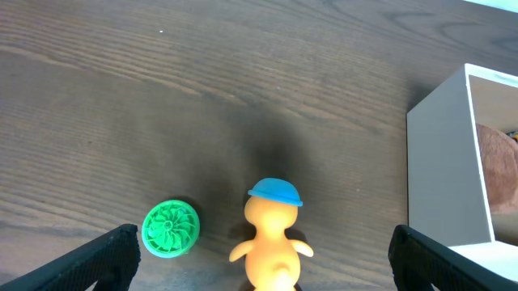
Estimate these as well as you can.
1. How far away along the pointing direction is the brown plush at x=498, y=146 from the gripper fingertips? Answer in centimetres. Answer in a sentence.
Counting only the direction the gripper points, the brown plush at x=498, y=146 is ahead of the jaw tips by 15 centimetres.
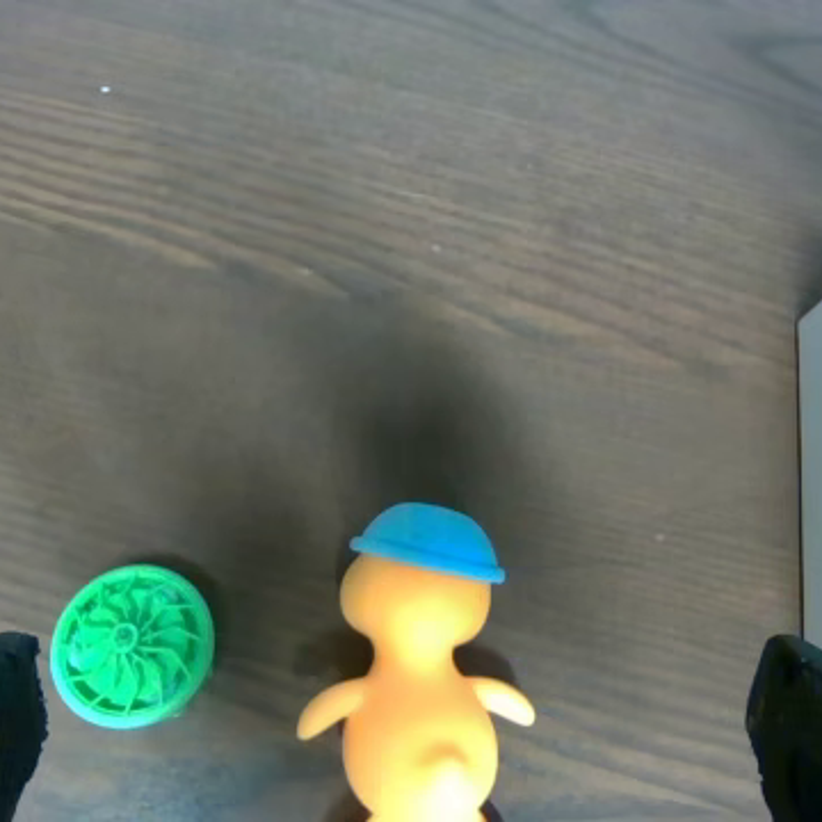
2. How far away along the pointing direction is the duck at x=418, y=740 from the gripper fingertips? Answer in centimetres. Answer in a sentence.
Counting only the direction the gripper points, the duck at x=418, y=740 is ahead of the jaw tips by 8 centimetres.
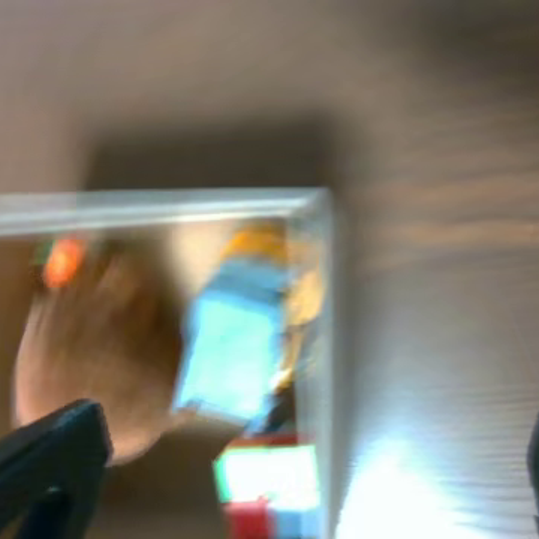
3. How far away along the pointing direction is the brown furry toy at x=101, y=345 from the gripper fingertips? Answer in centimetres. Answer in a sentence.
Counting only the direction the gripper points, the brown furry toy at x=101, y=345 is ahead of the jaw tips by 14 centimetres.
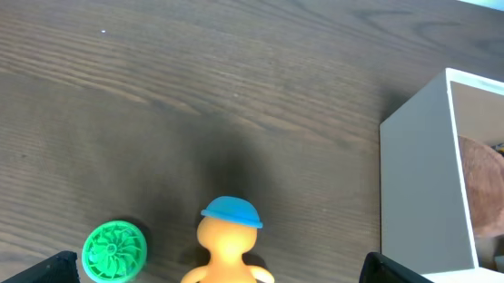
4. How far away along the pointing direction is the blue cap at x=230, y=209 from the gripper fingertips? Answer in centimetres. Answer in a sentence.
Counting only the direction the gripper points, the blue cap at x=230, y=209 is ahead of the jaw tips by 14 centimetres.
